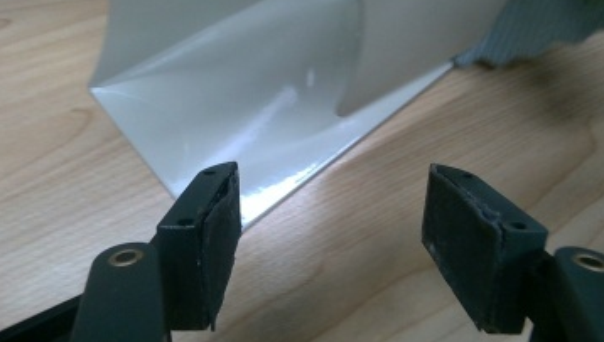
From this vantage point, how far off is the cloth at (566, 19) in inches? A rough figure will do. 6 inches
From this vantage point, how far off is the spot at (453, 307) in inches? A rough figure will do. 5 inches
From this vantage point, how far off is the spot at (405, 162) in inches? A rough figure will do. 6 inches
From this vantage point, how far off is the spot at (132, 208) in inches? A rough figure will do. 5 inches
